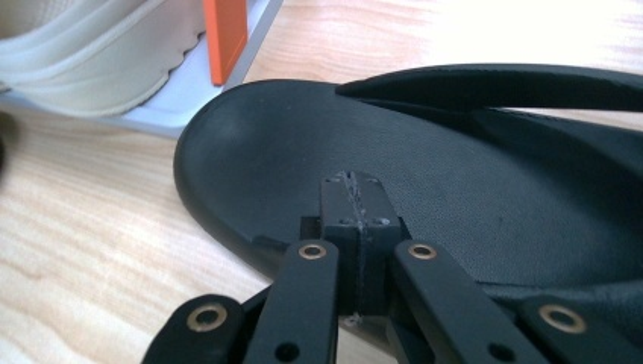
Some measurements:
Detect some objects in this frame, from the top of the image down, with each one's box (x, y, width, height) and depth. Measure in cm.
- white shoe: [0, 0, 205, 117], 15.9 cm
- white shoe rack: [0, 0, 282, 138], 19.1 cm
- black flip-flop: [174, 65, 469, 282], 14.1 cm

